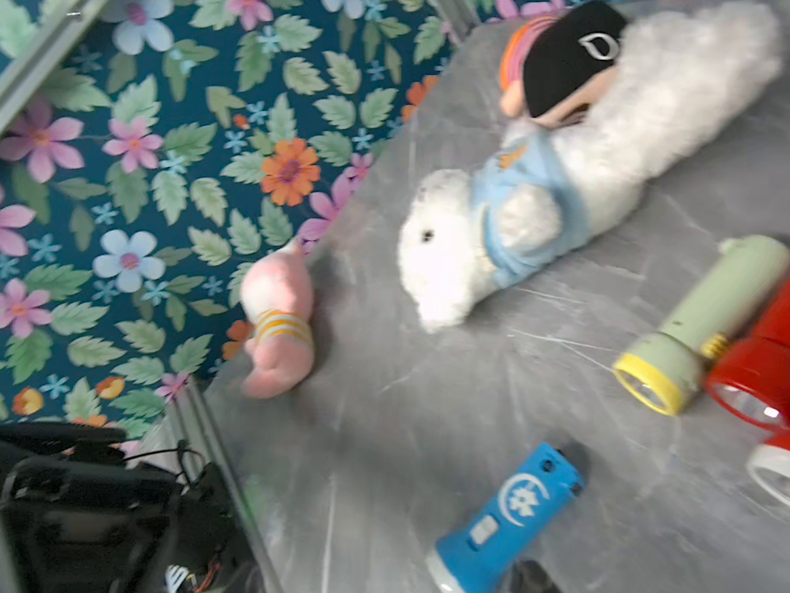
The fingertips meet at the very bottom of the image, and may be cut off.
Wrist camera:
Operator: What's the distance from the claw tips to the flashlight at (661,368) in m?
Robot: about 0.258 meters
Operator: How far is the white bear at (593,158) from where the fingertips are in m?
Robot: about 0.330 meters
